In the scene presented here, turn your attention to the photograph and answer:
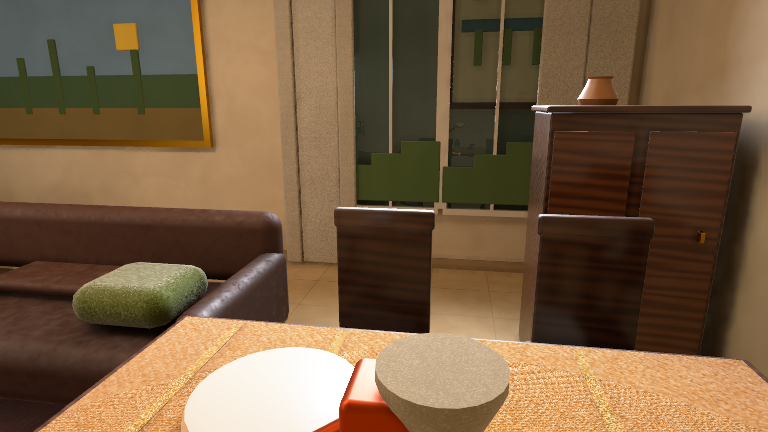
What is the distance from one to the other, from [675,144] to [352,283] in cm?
152.3

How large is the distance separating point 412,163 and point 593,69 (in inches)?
58.46

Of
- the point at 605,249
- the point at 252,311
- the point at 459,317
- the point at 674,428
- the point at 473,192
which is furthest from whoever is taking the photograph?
the point at 473,192

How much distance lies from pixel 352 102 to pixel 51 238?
2.19 m

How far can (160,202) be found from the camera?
4255 millimetres

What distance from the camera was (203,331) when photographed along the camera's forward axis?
1.32m

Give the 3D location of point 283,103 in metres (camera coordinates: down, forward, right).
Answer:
(-0.919, 3.705, -0.821)

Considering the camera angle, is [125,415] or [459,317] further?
[459,317]

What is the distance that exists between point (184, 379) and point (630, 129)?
1968mm

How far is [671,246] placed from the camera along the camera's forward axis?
2077 mm

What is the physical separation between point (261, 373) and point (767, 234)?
2.14 metres

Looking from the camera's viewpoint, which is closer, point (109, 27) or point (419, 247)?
point (419, 247)

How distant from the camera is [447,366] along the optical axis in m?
0.49

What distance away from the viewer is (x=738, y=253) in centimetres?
212.9

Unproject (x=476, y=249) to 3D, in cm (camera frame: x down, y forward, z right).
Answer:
(28.5, 386.4, 78.8)

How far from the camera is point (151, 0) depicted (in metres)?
3.77

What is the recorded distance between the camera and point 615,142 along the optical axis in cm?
201.2

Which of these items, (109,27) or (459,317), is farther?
(109,27)

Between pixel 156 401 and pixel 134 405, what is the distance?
4.6 centimetres

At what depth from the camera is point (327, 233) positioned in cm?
394.5

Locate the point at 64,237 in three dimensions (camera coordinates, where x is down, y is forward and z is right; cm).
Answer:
(11.8, 249.2, -175.5)

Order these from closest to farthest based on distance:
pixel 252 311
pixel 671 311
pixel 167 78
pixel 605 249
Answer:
1. pixel 605 249
2. pixel 252 311
3. pixel 671 311
4. pixel 167 78

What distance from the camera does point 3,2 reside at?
13.095ft
